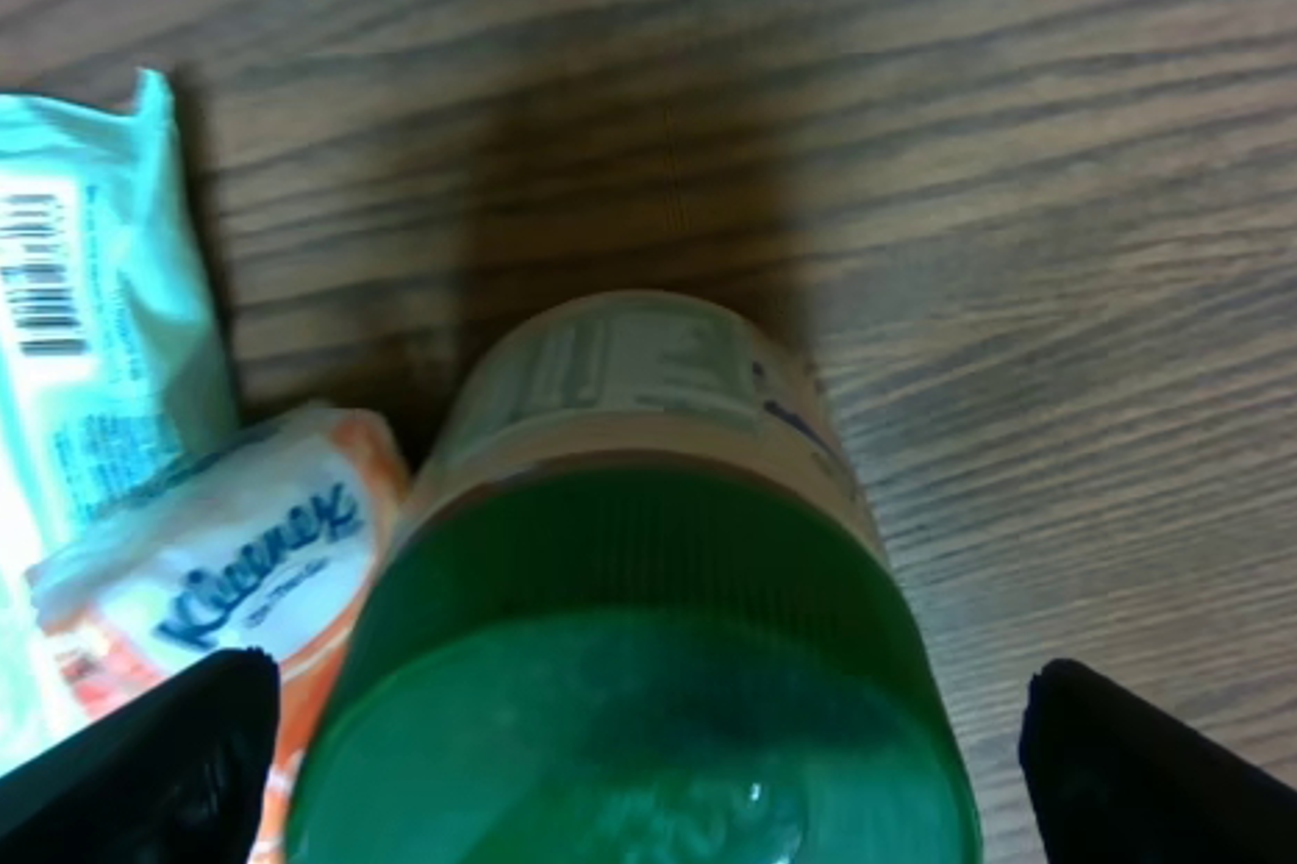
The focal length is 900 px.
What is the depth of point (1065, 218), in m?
0.145
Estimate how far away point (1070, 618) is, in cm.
17.7
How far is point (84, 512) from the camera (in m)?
0.139
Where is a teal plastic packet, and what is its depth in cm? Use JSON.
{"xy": [1, 356], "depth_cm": 13.1}
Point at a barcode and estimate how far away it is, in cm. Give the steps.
Position in the image: (26, 218)
Edges: (23, 195), (50, 357)
Size in pixels = √((50 - 23)² + (357 - 195)²) = 164 px
Physical size ≈ 2.3 cm
Distance = focal length · physical size / size in pixels = 900 · 2.3 / 164 = 12.6 cm
